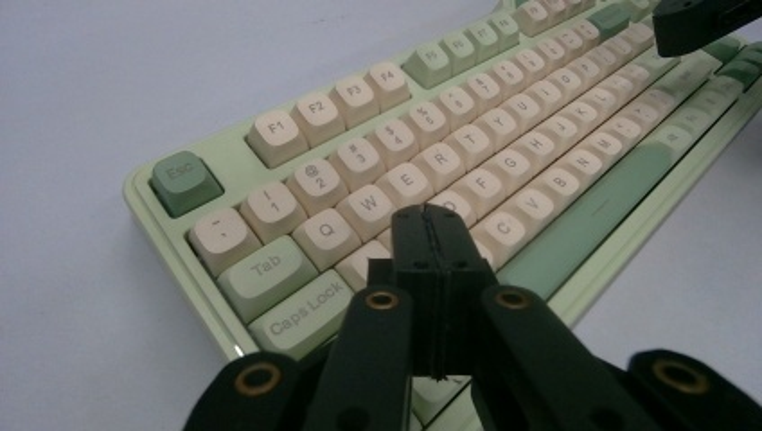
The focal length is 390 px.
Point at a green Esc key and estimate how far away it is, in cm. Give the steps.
Position in the image: (186, 185)
Opposite edges: (157, 194), (207, 169)
Size in the image = √((207 - 157)² + (194 - 169)²) = 56 px
Physical size ≈ 1.9 cm
Depth = focal length × physical size / size in the image = 390 × 1.9 / 56 = 13.2 cm
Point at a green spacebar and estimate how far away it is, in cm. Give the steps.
Position in the image: (538, 270)
Opposite edges: (573, 205), (604, 237)
Size in the image = √((604 - 573)² + (237 - 205)²) = 45 px
Physical size ≈ 1.7 cm
Depth = focal length × physical size / size in the image = 390 × 1.7 / 45 = 14.7 cm
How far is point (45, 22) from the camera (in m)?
0.232
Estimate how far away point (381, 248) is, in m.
0.135
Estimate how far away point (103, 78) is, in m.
0.210
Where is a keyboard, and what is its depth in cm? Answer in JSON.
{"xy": [531, 124], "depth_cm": 18.3}
